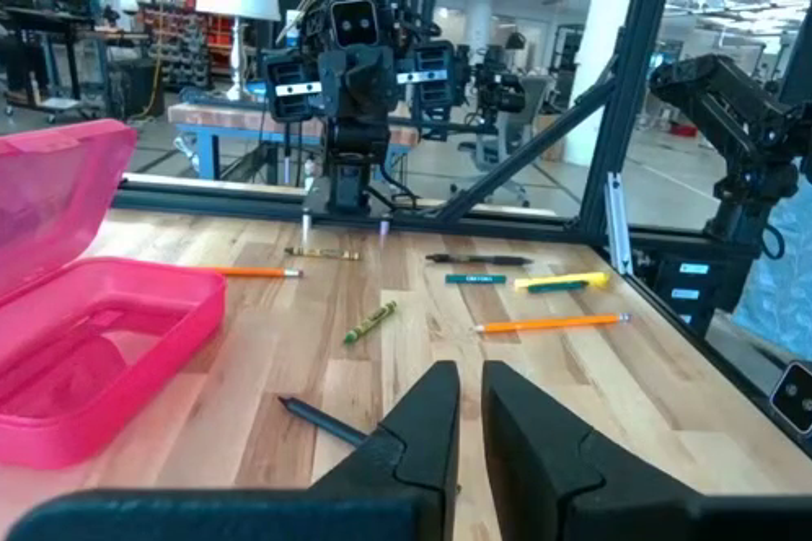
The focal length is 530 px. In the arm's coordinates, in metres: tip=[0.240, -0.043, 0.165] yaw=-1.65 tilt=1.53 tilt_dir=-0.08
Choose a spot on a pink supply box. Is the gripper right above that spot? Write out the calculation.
Pink supply box: pixel (49, 339)
Where the gripper would land: below the image
Offset right in the image ≈ -0.292 m
Offset up in the image ≈ 0.269 m
Image right, in the arm's axes = (cos(yaw), sin(yaw)) = (cos(-1.65), sin(-1.65)) = (-0.079, -0.997)
Image up, in the arm's axes = (-sin(yaw), cos(yaw)) = (0.997, -0.079)
Move = offset right × image right + offset up × image up = -0.292 × (-0.079, -0.997) + 0.269 × (0.997, -0.079) = (0.291, 0.270) m
New position = tip + move = (0.240, -0.043) + (0.291, 0.270) = (0.531, 0.227) m
Length of the move = √(0.291² + 0.270²) = 0.397 m
Lined up (within 0.02 m)? 0.397 ≥ 0.02, so no
